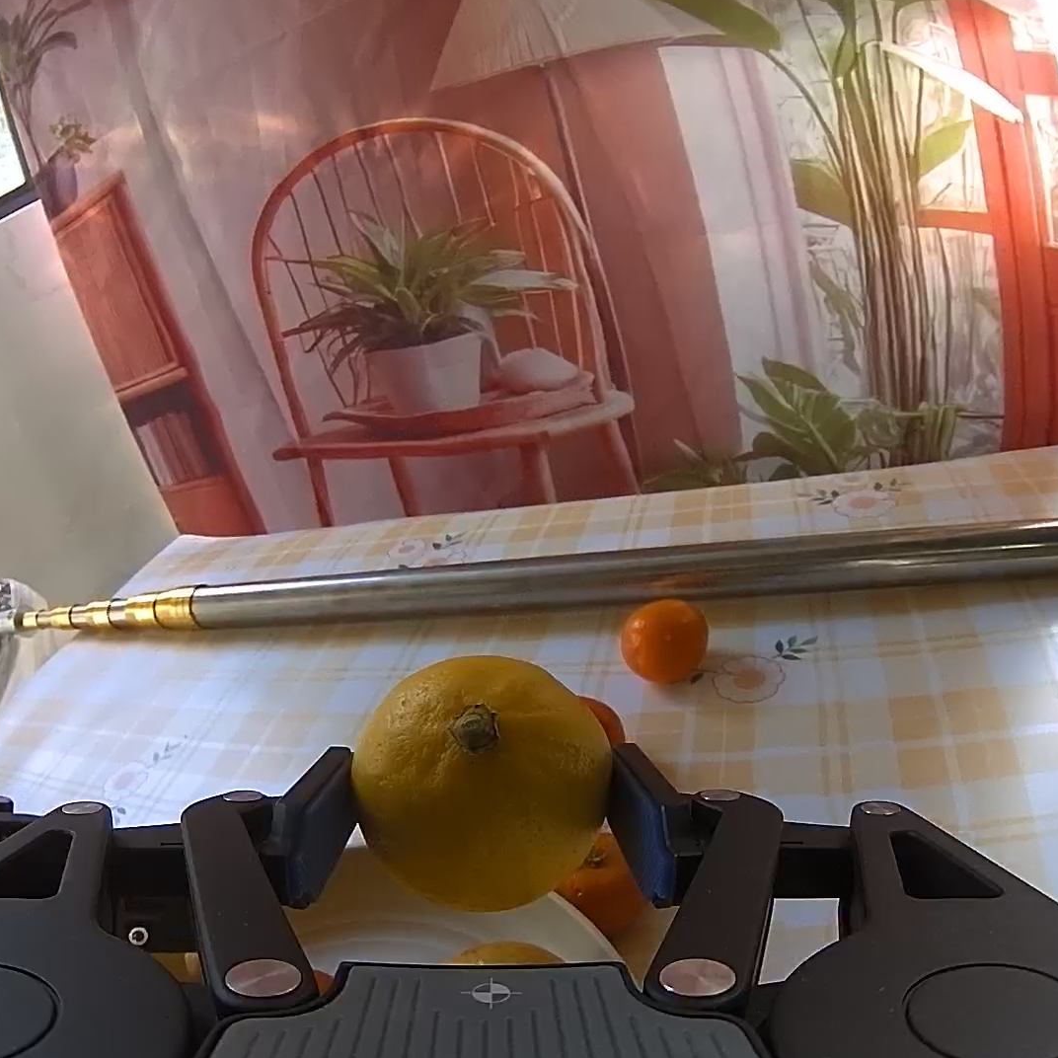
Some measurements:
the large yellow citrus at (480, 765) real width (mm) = 45
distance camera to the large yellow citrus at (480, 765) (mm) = 117
